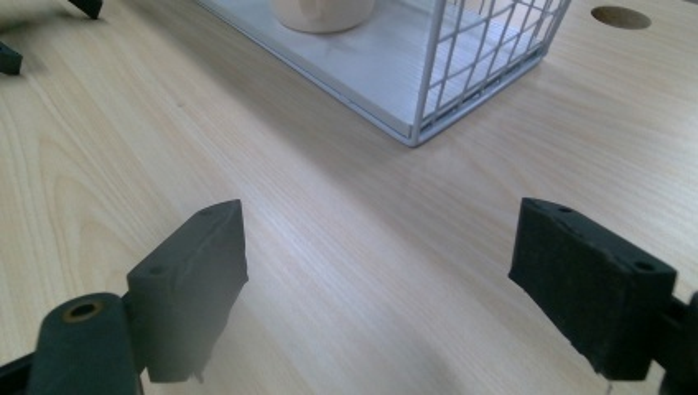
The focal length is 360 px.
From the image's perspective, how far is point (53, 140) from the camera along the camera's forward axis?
0.713 feet

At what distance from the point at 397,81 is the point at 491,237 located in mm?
118

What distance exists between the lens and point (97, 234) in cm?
17.3

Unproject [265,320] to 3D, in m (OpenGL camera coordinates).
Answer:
(-0.034, -0.051, -0.147)

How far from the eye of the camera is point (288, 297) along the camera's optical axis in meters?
0.154

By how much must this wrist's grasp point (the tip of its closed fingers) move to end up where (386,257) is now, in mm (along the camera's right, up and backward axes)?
(9, -22, -54)

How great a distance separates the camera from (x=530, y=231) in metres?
0.092

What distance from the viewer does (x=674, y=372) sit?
6.3cm

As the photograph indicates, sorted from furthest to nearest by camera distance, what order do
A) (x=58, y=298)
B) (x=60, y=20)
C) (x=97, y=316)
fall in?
(x=60, y=20) → (x=58, y=298) → (x=97, y=316)

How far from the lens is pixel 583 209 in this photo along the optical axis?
0.185 m

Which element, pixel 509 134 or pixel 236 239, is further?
pixel 509 134

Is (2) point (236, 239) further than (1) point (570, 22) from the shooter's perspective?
No

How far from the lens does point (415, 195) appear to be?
0.625ft

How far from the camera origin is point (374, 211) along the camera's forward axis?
7.22 inches

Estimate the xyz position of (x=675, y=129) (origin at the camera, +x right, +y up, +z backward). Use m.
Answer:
(0.210, 0.043, -0.228)

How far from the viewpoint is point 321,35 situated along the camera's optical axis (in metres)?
0.270

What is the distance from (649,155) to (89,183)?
32.2 centimetres

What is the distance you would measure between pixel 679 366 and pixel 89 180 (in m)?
0.244

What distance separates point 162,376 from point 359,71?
212 mm

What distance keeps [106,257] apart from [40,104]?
0.500ft

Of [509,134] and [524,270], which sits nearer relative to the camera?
[524,270]

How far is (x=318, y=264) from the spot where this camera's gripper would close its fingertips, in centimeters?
6.1

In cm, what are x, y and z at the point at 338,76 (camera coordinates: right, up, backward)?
(-0.7, 7.9, -23.4)

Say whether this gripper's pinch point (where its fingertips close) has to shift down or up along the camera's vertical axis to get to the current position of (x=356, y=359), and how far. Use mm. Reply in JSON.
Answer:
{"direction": "down", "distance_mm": 56}

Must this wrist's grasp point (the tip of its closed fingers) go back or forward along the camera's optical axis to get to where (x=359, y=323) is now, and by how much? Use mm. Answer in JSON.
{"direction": "forward", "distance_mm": 34}

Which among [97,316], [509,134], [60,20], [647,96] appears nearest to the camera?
[97,316]

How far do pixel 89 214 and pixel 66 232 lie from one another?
0.013 meters
